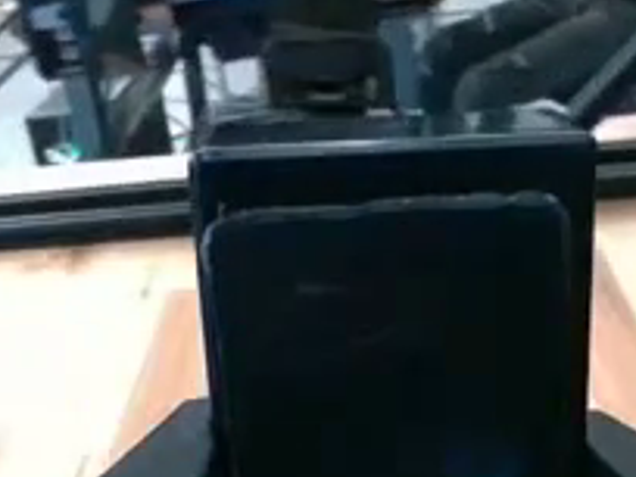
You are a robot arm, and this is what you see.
Estimate the distance that separates the flat black bar at <388, 450> and the surface at <559, 232>. (in millimetres) A rough figure will do.
25 mm
Estimate the distance that separates the surface at <207, 456> and the surface at <475, 238>. (in millimetres) A rough figure will do.
31 mm
Estimate the distance that separates the surface at <279, 173> and the surface at <23, 20>. (in millimetres) A rough figure will do.
388 mm
Estimate the distance that separates the surface at <85, 422> and the surface at <135, 282>. (in millimetres) A rough figure will do.
175 mm
how far away is the surface at <135, 282> from the camera in this shot
(in millimetres) A rough figure will do.
735 mm
Give me the range from the camera to the flat black bar at <388, 450>. (in millimetres) A rough figure will do.
93 mm
quick check: the surface at <85, 422> or the surface at <207, 456> closer to cam?
The surface at <207, 456>
Of the surface at <23, 20> and the surface at <559, 232>, which lies nearer to the camera?
The surface at <559, 232>
